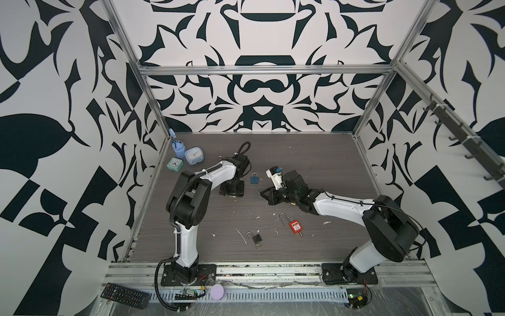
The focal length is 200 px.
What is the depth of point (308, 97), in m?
1.109
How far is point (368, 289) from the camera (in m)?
0.708
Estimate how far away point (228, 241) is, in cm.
84.2
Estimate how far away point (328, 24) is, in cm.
82.1
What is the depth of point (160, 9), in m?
0.781
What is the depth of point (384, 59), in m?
0.945
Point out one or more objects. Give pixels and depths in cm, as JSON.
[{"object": "small black padlock", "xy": [257, 239], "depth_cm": 83.9}, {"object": "green small clock", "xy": [174, 164], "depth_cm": 105.7}, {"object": "aluminium frame corner post", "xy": [143, 78], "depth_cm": 97.0}, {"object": "purple round disc", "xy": [217, 292], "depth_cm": 64.3}, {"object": "red safety padlock", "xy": [295, 225], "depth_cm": 86.2}, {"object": "green circuit board", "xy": [189, 294], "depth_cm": 73.2}]
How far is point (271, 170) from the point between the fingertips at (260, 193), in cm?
12.9
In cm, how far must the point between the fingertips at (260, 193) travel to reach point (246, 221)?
14.7
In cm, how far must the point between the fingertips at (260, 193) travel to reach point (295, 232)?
22.2
